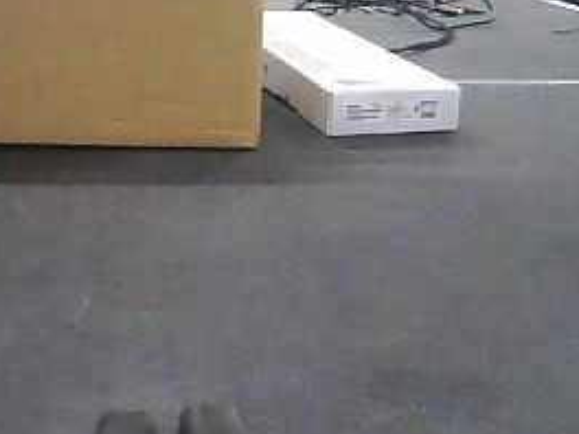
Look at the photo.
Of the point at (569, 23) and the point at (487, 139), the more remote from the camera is the point at (569, 23).
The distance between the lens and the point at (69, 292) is 67 centimetres.
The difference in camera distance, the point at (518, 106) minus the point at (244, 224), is 44 centimetres.
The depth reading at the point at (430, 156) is 103 centimetres.
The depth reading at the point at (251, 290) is 69 centimetres.
